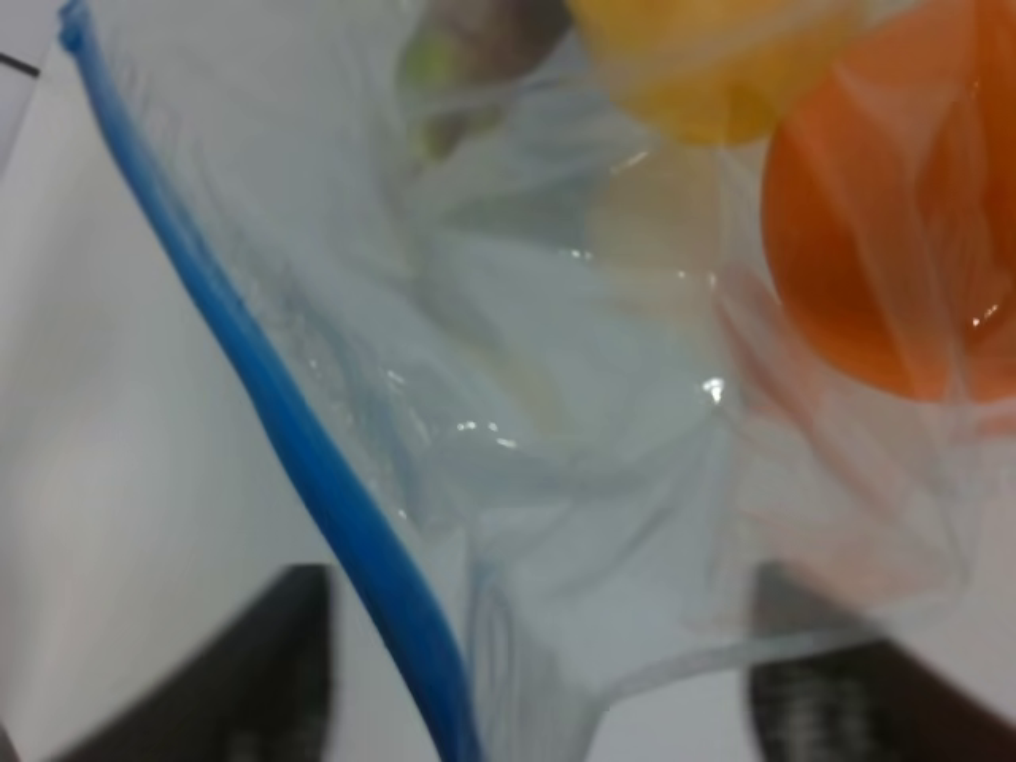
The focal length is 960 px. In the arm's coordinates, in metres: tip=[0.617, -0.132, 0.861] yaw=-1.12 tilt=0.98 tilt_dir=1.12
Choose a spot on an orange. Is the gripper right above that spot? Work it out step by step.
Orange: pixel (837, 213)
Going straight down, the gripper lands at: (903, 652)
Gap right in the image ~ 0.000 m
Gap up in the image ~ 0.104 m
Image right, in the arm's axes = (cos(yaw), sin(yaw)) = (cos(-1.12), sin(-1.12)) = (0.436, -0.900)
Image up, in the arm's axes = (-sin(yaw), cos(yaw)) = (0.900, 0.436)
Move = gap right * image right + gap up * image up = 0.000 * (0.436, -0.900) + 0.104 * (0.900, 0.436) = (0.094, 0.045) m
Target = tip + move = (0.617, -0.132) + (0.094, 0.045) = (0.711, -0.087) m
Length of the move = sqrt(0.094**2 + 0.045**2) = 0.104 m
Lined up (within 0.02 m)? 0.104 >= 0.02, so no
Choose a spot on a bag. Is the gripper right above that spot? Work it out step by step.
Bag: pixel (605, 302)
Going straight down, the gripper lands at: (903, 652)
Gap right in the image ~ -0.085 m
Gap up in the image ~ 0.110 m
Image right, in the arm's axes = (cos(yaw), sin(yaw)) = (cos(-1.12), sin(-1.12)) = (0.436, -0.900)
Image up, in the arm's axes = (-sin(yaw), cos(yaw)) = (0.900, 0.436)
Move = gap right * image right + gap up * image up = -0.085 * (0.436, -0.900) + 0.110 * (0.900, 0.436) = (0.062, 0.124) m
Target = tip + move = (0.617, -0.132) + (0.062, 0.124) = (0.679, -0.008) m
Length of the move = sqrt(0.062**2 + 0.124**2) = 0.139 m
Lined up (within 0.02 m)? 0.139 >= 0.02, so no
